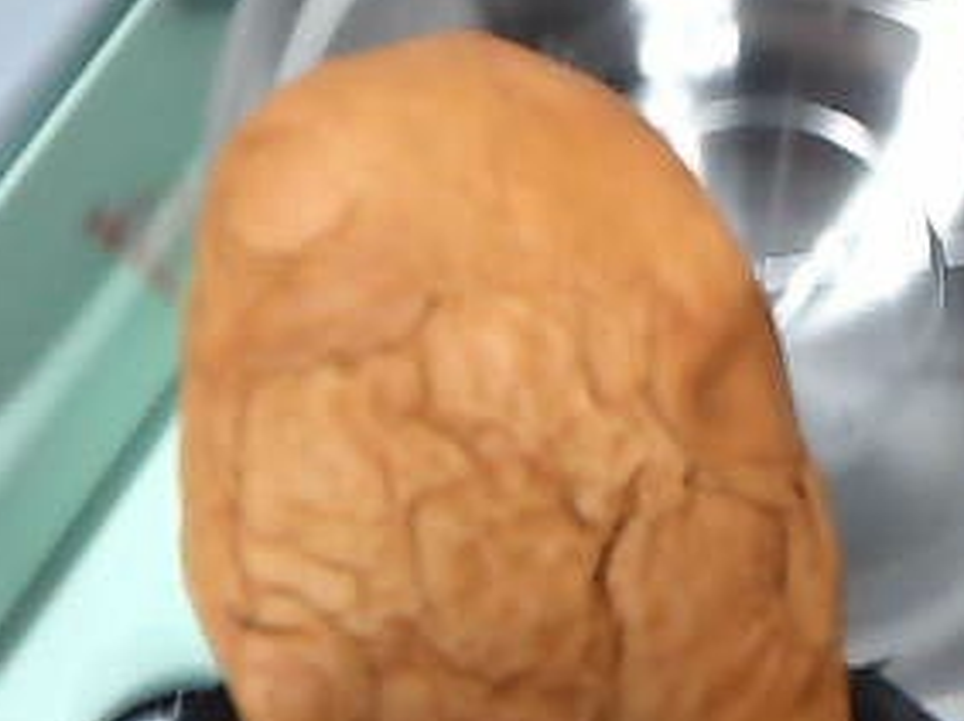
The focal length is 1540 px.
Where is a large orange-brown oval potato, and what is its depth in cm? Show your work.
Position in the image: (514, 551)
Endpoints: (241, 703), (830, 537)
Size in pixels = sqrt((830 - 241)**2 + (703 - 537)**2) = 612 px
True size ~ 4.4 cm
Depth = focal length * true size / size in pixels = 1540 * 4.4 / 612 = 11.1 cm
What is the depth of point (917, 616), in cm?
20.3
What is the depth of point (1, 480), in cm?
25.5
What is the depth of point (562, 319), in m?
0.106
